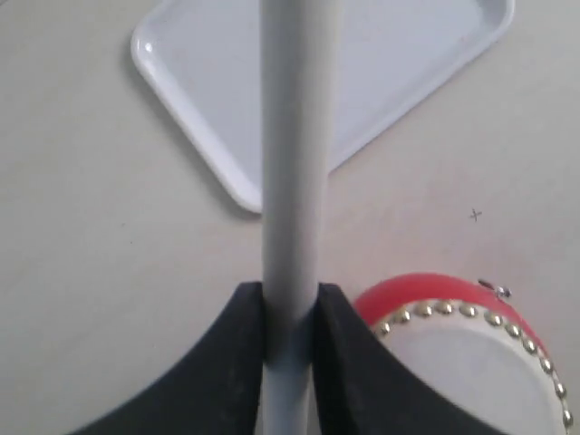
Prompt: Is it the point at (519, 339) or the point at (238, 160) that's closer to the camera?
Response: the point at (519, 339)

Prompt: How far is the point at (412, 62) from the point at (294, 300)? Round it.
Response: 12 inches

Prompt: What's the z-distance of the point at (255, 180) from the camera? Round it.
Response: 14 inches

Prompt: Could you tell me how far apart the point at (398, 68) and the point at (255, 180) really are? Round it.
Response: 6 inches

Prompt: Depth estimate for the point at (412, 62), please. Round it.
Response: 14 inches

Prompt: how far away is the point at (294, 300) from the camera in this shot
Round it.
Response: 4 inches

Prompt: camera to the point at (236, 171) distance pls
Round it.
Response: 14 inches

